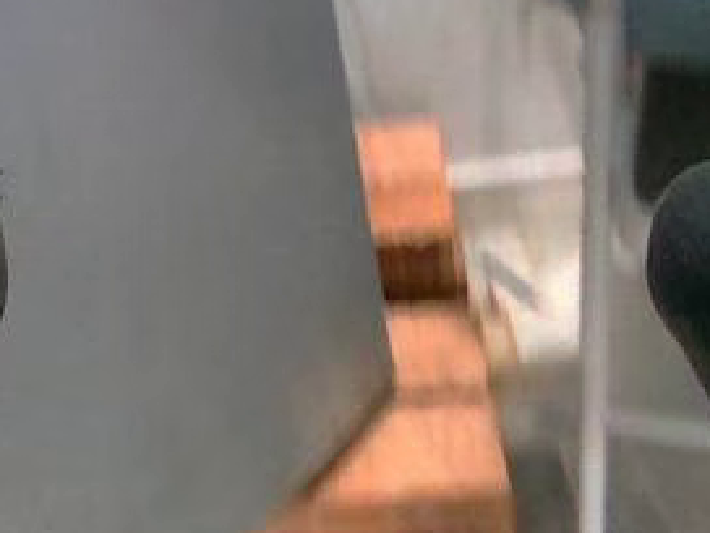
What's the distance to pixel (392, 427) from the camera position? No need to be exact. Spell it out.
Eighty-six centimetres
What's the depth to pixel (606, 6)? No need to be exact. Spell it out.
Sixty-nine centimetres
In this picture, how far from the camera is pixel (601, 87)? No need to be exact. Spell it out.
Seventy-four centimetres
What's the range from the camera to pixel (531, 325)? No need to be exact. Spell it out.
One hundred thirteen centimetres
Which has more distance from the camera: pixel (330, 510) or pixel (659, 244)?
Pixel (330, 510)
